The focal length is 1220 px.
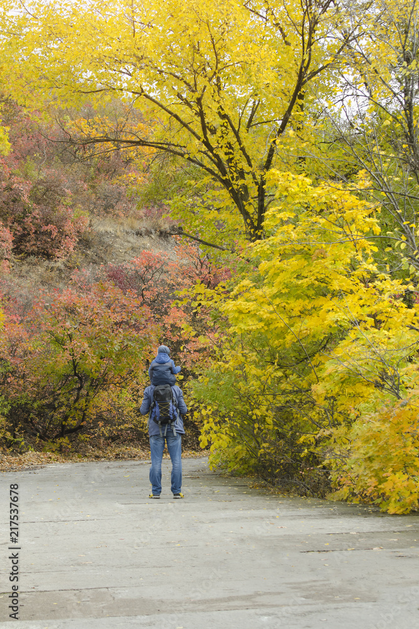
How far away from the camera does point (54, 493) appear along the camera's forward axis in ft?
56.7

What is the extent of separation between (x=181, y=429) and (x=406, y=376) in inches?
179

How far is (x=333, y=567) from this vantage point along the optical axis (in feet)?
28.4

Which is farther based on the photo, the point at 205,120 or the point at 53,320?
the point at 53,320

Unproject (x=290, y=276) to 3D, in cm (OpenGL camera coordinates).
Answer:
(109, 51, -1642)

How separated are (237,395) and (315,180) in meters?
7.30

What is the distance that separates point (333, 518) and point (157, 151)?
62.6 ft

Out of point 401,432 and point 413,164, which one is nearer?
point 401,432

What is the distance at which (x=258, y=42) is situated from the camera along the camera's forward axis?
23.7 meters

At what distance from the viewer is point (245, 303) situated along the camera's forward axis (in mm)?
16984

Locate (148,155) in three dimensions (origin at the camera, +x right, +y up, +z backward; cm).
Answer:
(-178, 465, -3569)

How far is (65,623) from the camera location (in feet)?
21.1

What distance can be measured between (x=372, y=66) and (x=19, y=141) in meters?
47.2

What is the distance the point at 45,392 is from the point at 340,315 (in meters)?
20.0

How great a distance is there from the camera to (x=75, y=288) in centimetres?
5094

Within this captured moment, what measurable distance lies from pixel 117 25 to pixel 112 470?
8.91 meters

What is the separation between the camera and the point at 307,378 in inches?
675

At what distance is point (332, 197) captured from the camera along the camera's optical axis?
15687 millimetres

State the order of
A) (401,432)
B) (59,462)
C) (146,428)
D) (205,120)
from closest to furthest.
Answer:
(401,432)
(205,120)
(59,462)
(146,428)

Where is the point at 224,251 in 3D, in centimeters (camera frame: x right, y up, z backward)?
(39, 165, -3187)

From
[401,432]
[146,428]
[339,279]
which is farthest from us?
[146,428]

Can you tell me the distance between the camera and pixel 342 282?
51.5ft

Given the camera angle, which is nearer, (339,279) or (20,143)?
(339,279)
